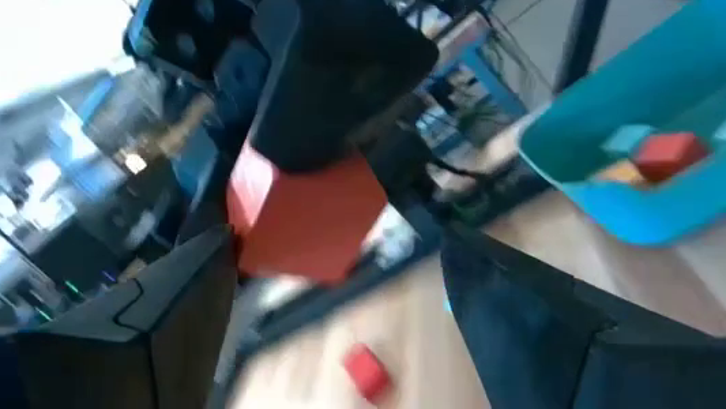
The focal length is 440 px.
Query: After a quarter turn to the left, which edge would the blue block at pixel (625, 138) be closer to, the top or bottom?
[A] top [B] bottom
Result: [A] top
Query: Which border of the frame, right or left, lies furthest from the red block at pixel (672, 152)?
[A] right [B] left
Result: [B] left
